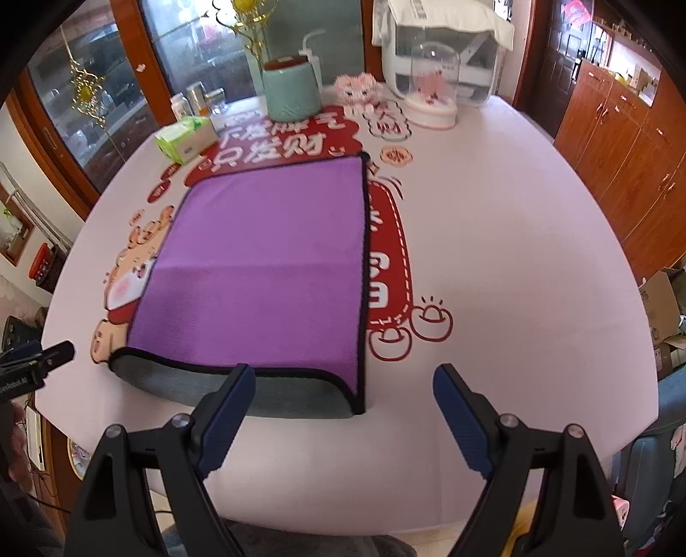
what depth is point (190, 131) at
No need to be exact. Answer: 38 cm or so.
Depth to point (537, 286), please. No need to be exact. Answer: The depth is 25 cm.
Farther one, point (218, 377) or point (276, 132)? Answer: The more distant is point (276, 132).
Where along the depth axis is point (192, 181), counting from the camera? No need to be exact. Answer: Somewhere near 38 cm.
